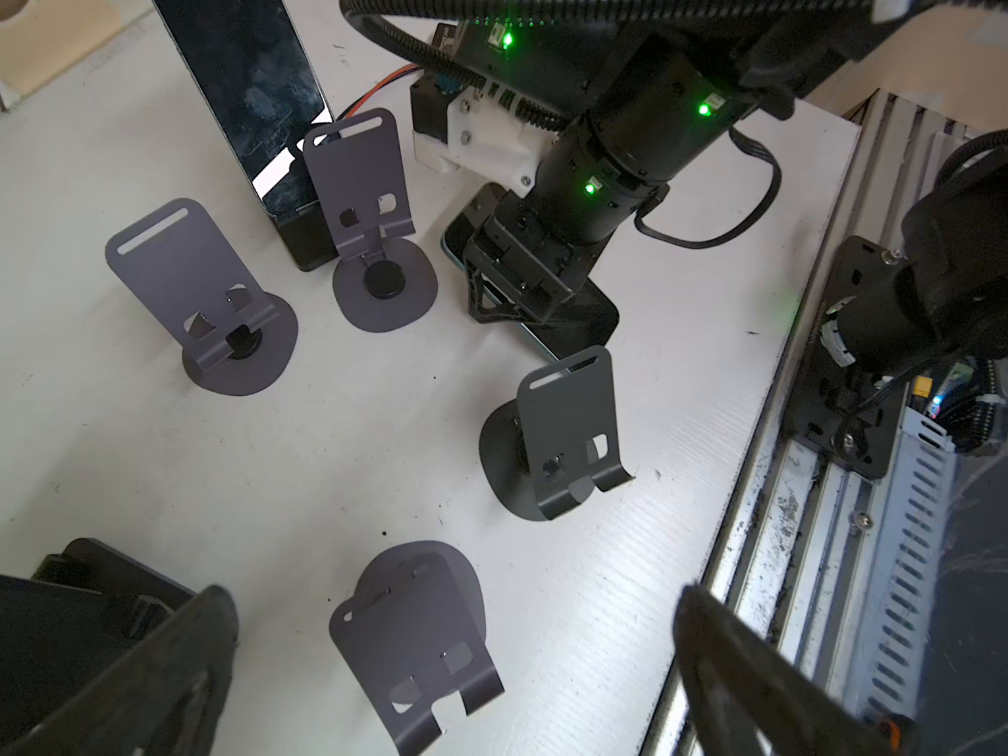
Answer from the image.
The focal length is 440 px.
For the grey phone stand at <386, 276> to get to the black phone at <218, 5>, it must be dragged across the image to the left.
For the grey phone stand at <386, 276> versus the black phone in the camera frame, the vertical direction is down.
